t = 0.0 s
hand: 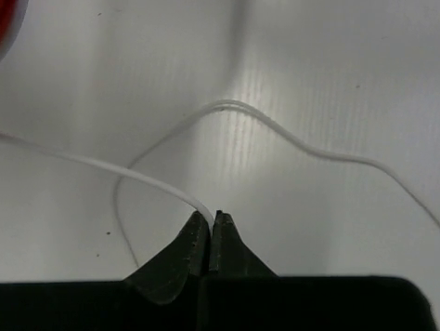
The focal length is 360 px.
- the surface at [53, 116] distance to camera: 25.8 centimetres.
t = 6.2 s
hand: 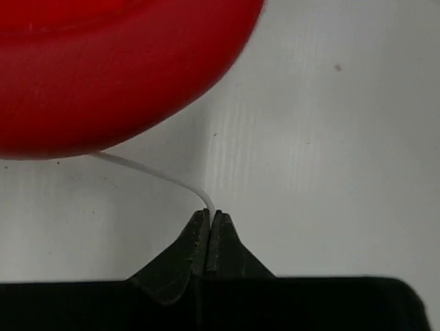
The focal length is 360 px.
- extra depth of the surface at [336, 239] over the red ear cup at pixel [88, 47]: 12.9 centimetres.
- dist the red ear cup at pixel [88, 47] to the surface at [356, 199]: 19.2 centimetres.
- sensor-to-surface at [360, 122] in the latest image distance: 24.2 centimetres.
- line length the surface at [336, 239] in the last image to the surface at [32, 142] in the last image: 18.8 centimetres.
